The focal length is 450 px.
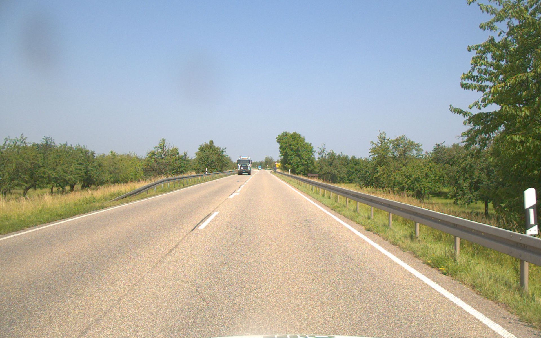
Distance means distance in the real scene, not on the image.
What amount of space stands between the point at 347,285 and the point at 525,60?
288 inches

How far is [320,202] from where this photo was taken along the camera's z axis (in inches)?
809

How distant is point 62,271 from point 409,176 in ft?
182

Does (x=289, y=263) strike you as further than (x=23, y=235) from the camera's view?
No

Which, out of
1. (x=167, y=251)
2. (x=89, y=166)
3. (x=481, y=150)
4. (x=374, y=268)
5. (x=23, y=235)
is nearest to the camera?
(x=374, y=268)

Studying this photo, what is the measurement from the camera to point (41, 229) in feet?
36.3

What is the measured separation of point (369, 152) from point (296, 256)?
2587 inches

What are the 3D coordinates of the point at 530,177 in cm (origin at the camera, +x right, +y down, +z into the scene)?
(634, 25, 1127)

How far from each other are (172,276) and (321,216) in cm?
849

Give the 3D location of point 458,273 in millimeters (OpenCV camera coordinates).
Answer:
(2650, 1483, 6585)

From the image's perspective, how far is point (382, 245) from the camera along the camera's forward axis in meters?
9.08

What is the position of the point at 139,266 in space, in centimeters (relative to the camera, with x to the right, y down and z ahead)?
(-205, 145, 689)

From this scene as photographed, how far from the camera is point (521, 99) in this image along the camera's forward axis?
35.7 ft

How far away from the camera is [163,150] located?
52.5 m

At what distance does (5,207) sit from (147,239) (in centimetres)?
722

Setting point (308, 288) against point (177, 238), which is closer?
point (308, 288)

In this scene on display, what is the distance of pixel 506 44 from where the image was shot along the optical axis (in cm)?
1171

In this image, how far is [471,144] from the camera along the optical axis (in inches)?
511

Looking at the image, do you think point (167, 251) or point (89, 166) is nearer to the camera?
point (167, 251)

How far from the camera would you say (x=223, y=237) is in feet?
32.3

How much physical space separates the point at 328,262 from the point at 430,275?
1605 mm

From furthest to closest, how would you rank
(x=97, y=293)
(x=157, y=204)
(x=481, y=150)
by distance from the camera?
1. (x=157, y=204)
2. (x=481, y=150)
3. (x=97, y=293)

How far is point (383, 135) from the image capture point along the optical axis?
71627 mm
